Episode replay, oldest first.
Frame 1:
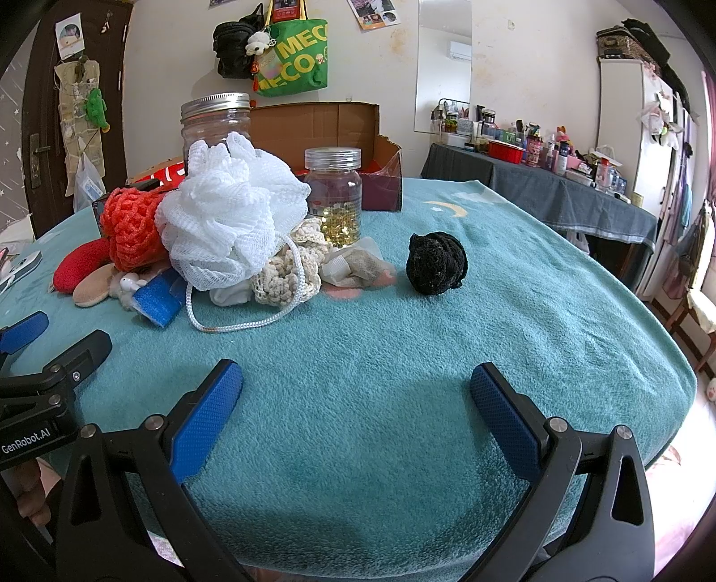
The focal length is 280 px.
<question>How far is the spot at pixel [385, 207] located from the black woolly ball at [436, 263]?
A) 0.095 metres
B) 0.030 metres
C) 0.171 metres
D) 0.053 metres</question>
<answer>C</answer>
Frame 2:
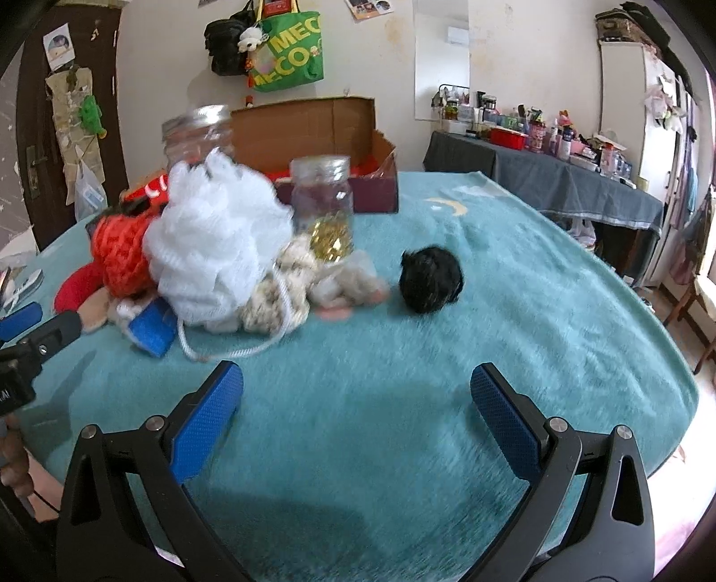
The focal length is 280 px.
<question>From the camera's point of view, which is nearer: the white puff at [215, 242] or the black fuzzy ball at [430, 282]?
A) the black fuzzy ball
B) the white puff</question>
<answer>B</answer>
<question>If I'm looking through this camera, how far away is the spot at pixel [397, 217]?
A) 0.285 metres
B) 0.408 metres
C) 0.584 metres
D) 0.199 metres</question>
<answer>A</answer>
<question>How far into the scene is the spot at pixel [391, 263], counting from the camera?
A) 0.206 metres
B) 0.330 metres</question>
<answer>A</answer>
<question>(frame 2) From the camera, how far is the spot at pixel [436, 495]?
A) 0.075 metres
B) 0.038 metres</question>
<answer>A</answer>
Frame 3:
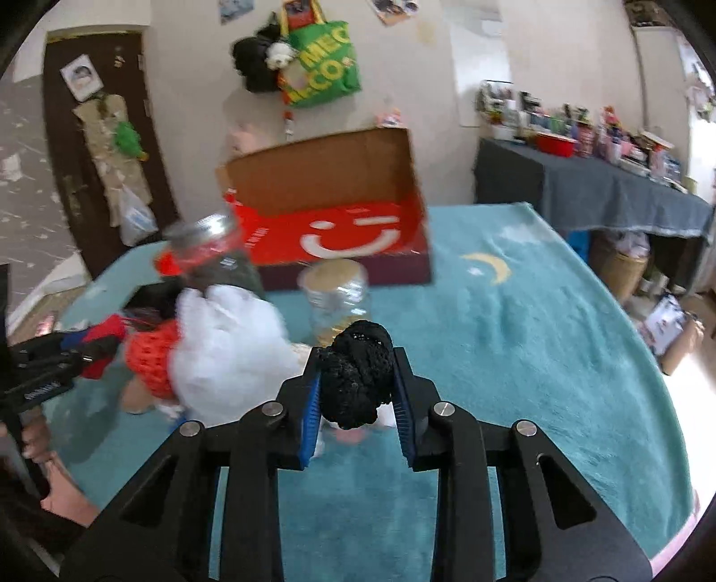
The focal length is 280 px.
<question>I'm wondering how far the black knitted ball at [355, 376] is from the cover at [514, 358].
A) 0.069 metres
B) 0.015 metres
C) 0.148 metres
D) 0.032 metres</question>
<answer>C</answer>
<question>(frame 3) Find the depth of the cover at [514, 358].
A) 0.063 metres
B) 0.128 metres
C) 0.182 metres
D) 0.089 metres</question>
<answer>C</answer>
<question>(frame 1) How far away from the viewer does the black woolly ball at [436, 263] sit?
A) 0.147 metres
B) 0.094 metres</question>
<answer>A</answer>
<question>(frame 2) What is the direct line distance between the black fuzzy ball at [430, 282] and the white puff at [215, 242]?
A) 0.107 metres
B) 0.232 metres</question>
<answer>A</answer>
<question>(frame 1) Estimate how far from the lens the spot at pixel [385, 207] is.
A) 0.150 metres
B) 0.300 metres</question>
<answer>B</answer>
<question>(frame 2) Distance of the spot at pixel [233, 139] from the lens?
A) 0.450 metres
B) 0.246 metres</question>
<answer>A</answer>
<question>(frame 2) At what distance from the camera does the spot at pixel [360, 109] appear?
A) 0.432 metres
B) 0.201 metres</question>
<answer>A</answer>
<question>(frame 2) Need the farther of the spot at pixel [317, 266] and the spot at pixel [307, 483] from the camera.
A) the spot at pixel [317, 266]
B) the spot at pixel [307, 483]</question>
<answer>A</answer>
